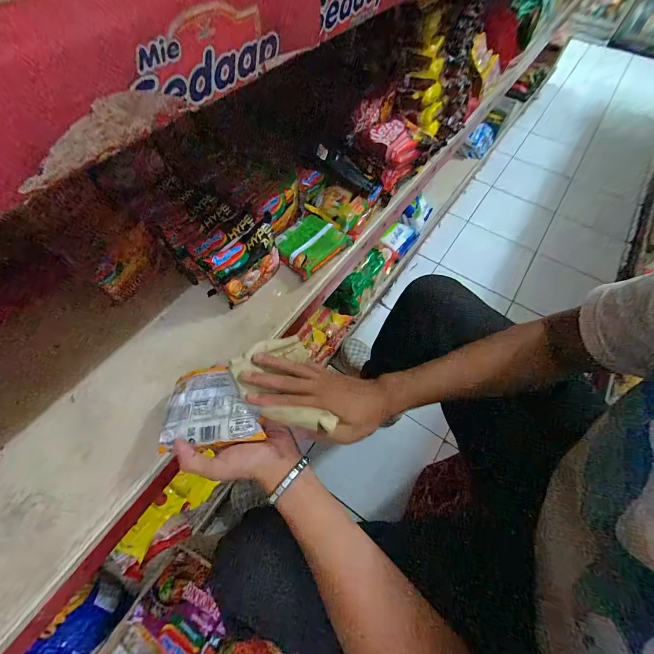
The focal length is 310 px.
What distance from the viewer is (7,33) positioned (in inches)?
4.77

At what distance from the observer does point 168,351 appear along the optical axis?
1.629 ft

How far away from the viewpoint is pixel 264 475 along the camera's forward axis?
1.111 feet

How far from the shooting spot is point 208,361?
496 mm

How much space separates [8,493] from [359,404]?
0.45m

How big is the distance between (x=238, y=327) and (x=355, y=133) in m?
0.44

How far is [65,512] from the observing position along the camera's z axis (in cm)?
38.7

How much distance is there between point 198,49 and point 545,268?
1634mm

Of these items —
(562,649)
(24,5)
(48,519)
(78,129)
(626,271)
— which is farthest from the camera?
(626,271)

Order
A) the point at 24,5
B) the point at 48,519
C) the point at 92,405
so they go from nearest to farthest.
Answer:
the point at 24,5 < the point at 48,519 < the point at 92,405

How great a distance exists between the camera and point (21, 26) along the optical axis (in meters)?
0.12

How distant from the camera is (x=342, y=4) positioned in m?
0.26

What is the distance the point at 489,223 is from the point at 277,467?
1544 mm

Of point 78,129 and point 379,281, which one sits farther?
point 379,281

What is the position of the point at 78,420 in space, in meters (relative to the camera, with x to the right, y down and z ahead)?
(-0.347, 0.131, 0.440)

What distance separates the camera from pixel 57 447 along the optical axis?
1.379ft

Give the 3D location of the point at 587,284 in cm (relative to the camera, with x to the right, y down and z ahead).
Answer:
(114.3, -18.8, 138.2)

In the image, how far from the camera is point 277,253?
21.79 inches

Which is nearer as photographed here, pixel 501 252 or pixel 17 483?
pixel 17 483

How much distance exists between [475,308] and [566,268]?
1193mm

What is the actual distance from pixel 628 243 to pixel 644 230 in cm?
12.4

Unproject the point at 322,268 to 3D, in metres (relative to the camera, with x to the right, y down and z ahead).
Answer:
(-0.008, -0.107, 0.571)
